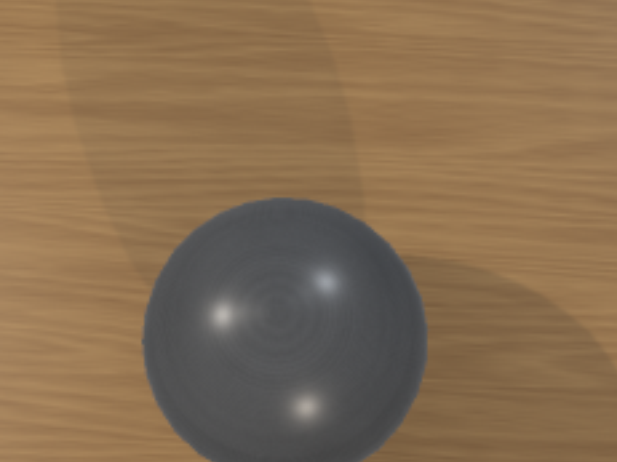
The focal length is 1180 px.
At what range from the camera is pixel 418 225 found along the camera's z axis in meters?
0.32

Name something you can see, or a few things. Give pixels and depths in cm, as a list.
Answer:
- ball [284, 340]: 24.4 cm

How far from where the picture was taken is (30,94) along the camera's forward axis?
0.33 meters

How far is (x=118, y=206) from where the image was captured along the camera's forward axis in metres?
0.32

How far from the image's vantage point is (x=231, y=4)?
13.25 inches

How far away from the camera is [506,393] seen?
1.006 ft

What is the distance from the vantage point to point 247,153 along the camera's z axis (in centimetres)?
32.5
